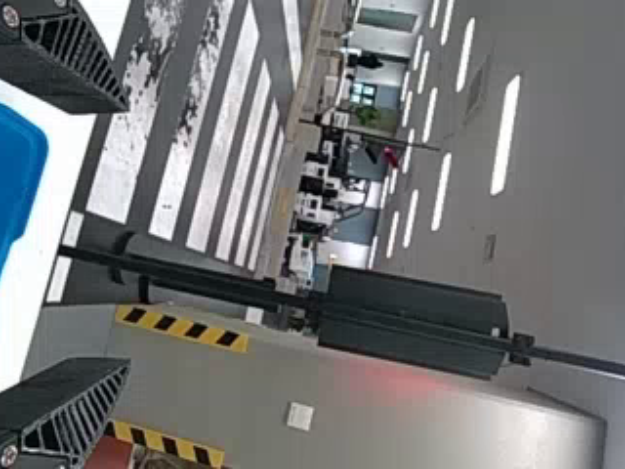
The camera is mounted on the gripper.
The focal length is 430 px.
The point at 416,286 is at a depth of 1.8 m.
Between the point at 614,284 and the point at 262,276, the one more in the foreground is the point at 614,284.
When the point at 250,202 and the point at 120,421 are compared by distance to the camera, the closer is the point at 120,421.
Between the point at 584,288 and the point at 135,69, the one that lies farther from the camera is the point at 584,288.
